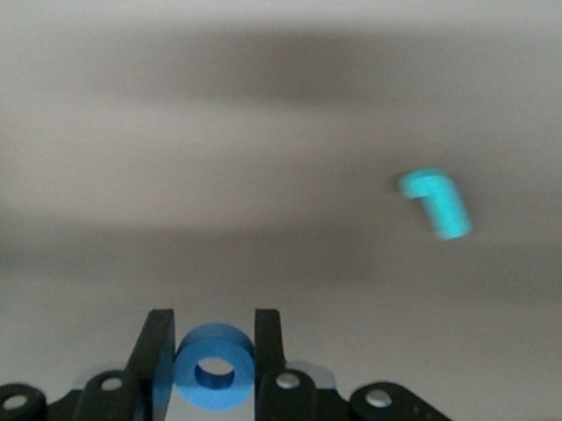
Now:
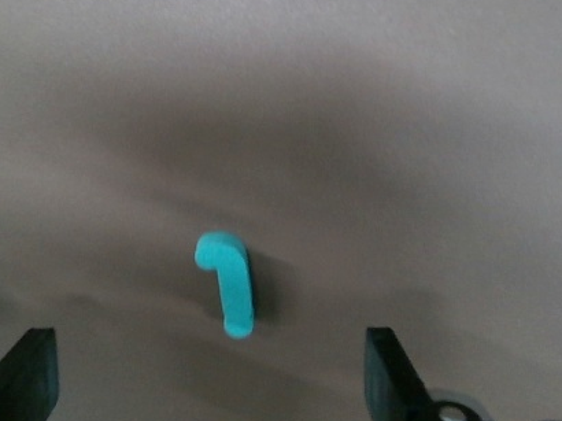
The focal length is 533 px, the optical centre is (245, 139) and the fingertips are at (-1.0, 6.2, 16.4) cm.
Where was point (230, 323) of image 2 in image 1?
[452, 228]
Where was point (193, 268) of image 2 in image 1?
[401, 199]
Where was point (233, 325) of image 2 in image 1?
[455, 228]
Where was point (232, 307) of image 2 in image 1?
[452, 216]
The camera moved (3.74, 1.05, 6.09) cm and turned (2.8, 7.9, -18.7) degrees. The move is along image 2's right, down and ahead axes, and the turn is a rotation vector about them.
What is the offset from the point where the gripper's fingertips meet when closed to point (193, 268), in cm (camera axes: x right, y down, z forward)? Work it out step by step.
In image 1: (401, 199)
Lens distortion: small
Without the rotation = (401, 199) rotated by (-2.8, -7.9, 18.7) degrees = (295, 258)
Disparity in x = 295 - 193 = 102 px
Pixels from centre = 295 - 245 = 50 px
Depth = (focal length * move right - pixels from centre * move ahead) / disparity = (533 * 3.74 - 50 * 6.09) / 102 = (1993.42 - 304.5) / 102 = 1688.92 / 102 = 16.6 cm
Right of the camera = (x - centre x) * depth / focal length = (193 - 245) * 16.6 / 533 = -1.6 cm
Down from the camera = (y - centre y) * depth / focal length = (268 - 139) * 16.6 / 533 = 4.0 cm
From the fingertips = (right, down, depth) - fingertips = (-1.6, 4.0, 16.6) - (-1.0, 6.2, 16.4) = (-0.6, -2.2, 0.2) cm
Between the fingers? no
